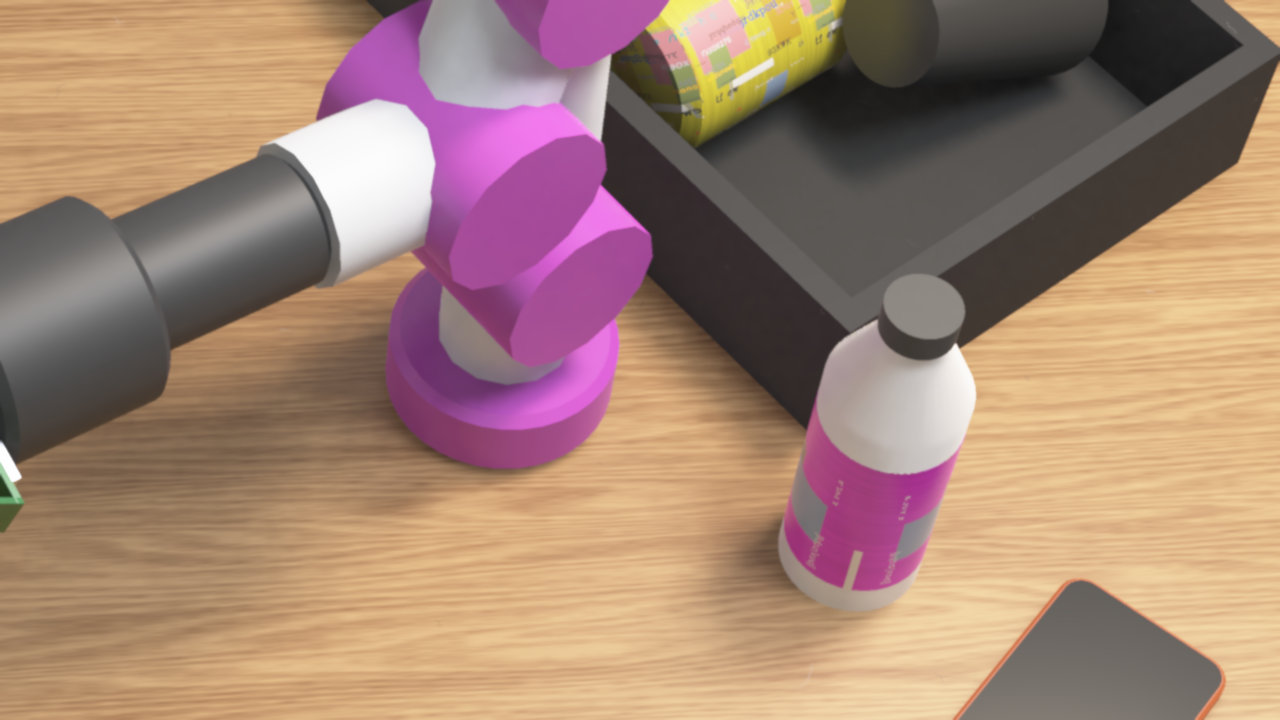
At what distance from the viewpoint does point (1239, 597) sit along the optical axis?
1.330 meters

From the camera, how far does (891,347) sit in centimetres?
119.5

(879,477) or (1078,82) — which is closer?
(879,477)

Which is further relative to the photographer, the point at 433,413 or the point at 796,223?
the point at 796,223

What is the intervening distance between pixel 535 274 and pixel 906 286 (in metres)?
0.140

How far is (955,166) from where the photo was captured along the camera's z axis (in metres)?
1.447

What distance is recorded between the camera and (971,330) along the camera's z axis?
138.4 centimetres

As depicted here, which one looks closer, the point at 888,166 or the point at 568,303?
the point at 568,303

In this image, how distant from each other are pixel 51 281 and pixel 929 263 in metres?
0.405

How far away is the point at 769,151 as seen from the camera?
4.722 feet

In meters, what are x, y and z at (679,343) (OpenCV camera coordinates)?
(0.017, -0.007, 1.373)

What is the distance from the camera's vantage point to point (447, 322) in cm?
130.0

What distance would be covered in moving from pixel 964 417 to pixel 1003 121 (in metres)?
0.278

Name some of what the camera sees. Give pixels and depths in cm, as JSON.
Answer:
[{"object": "bottle", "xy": [879, 450], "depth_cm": 121.7}]

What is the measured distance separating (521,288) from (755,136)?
244 millimetres

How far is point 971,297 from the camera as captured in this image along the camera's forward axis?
1357 mm

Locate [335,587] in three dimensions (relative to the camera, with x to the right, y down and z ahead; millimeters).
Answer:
(-119, 89, 1281)

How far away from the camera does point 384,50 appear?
1.146 meters
